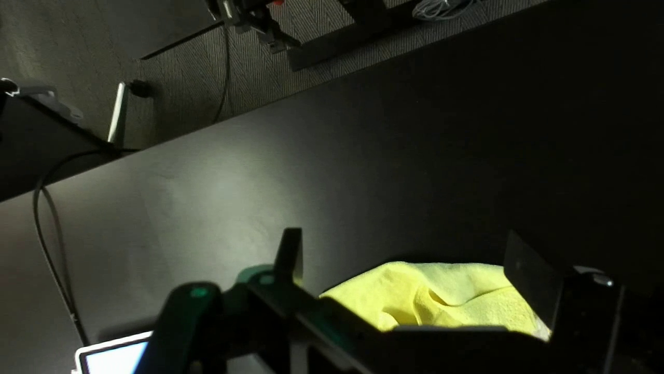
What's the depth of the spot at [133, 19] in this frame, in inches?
Somewhere near 20.1 inches.
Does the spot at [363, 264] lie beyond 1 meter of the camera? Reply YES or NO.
NO
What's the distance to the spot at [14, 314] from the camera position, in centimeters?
84.0 centimeters or so.
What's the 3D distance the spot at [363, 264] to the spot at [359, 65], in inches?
Close to 32.3 inches.
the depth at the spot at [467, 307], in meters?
Its depth is about 0.527 meters.
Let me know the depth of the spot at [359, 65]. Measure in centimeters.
It's about 124.2 centimeters away.
